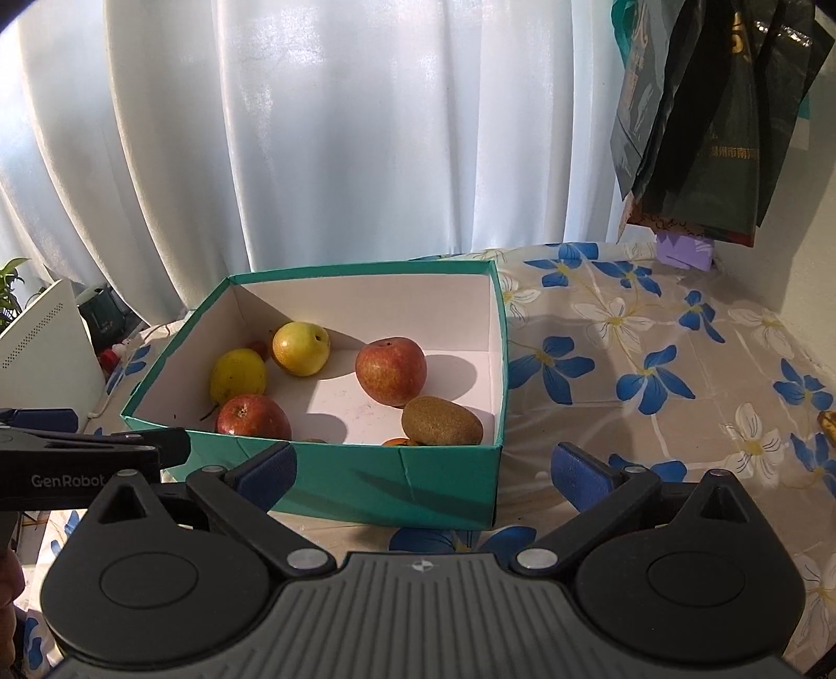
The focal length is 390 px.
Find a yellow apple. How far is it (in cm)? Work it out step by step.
Pixel: (302, 349)
Edge pixels: (294, 375), (306, 322)
Apparent size = √((306 − 294)² + (375 − 322)²) = 54 px
Physical size ≈ 5.6 cm
Distance from the camera = focal length × physical size ÷ apparent size = 390 × 5.6 ÷ 54 = 40.4 cm
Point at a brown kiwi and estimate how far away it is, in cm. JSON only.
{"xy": [442, 421], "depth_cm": 30.3}
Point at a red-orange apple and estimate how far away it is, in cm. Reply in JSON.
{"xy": [391, 371], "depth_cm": 33.1}
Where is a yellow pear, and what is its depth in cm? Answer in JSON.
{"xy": [236, 375], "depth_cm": 34.8}
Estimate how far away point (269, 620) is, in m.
0.040
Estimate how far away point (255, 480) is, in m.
0.094
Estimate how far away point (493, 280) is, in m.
0.336
